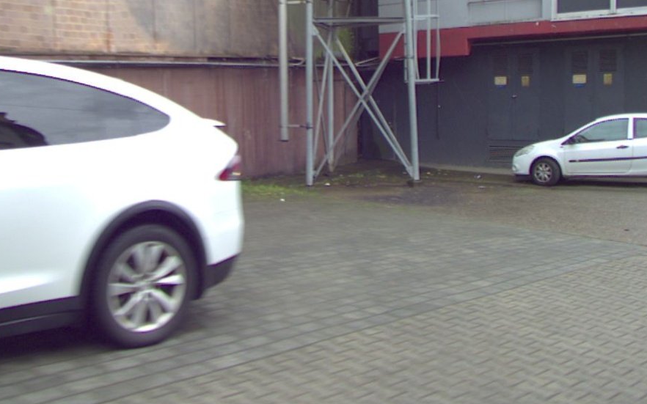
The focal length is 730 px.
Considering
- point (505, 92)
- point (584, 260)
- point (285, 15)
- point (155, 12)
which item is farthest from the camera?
point (505, 92)

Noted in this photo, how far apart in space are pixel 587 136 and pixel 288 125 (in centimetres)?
635

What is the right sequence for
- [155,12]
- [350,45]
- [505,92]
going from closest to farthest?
[155,12] < [505,92] < [350,45]

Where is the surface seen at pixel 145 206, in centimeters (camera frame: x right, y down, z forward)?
(-105, 3, 419)

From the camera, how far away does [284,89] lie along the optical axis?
1584 cm

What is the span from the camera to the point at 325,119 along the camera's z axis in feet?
64.8

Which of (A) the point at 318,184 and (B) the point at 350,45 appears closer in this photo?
(A) the point at 318,184

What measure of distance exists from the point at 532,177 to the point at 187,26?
8.65 metres

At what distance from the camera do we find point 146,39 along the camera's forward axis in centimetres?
1405

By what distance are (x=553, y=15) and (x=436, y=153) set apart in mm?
4854

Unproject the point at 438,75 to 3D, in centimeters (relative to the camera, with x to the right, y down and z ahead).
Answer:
(260, -284, 1717)

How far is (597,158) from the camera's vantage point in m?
16.4

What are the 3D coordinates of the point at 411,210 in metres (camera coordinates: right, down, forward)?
(1.33, 0.10, 11.71)

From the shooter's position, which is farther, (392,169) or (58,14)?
(392,169)

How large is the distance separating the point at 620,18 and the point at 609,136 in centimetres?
288

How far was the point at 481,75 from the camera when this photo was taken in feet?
65.7

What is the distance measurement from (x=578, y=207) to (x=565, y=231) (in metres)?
2.77

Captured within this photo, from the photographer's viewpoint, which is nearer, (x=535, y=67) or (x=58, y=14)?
(x=58, y=14)

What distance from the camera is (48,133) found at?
3.87m

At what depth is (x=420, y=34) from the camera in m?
19.6

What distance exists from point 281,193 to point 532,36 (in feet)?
29.0

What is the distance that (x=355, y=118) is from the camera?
17.6m

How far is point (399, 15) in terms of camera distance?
53.1 ft
